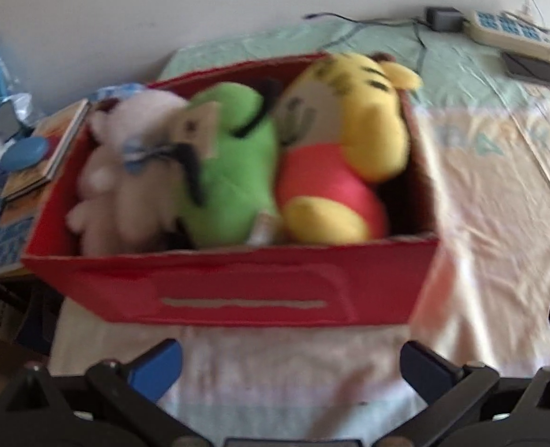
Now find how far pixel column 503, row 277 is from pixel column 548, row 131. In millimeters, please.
248
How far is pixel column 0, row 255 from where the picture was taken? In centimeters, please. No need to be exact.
46
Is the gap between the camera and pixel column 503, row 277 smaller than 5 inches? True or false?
false
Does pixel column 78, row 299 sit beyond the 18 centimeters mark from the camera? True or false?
true
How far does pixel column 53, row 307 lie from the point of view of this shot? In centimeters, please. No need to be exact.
86
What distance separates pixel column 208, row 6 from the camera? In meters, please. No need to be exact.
0.58
